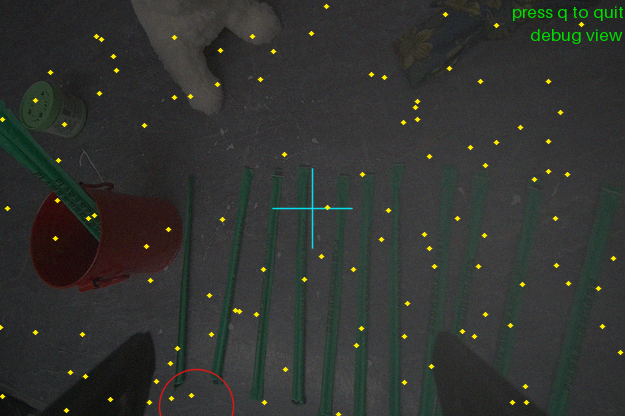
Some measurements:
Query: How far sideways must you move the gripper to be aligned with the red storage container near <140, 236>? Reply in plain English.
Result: The sideways correction needed to align the end effector with the red storage container near <140, 236> is 17.1 centimetres left.
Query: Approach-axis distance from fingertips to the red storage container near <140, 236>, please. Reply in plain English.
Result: The axial distance from the jaws to the red storage container near <140, 236> is 19.0 centimetres.
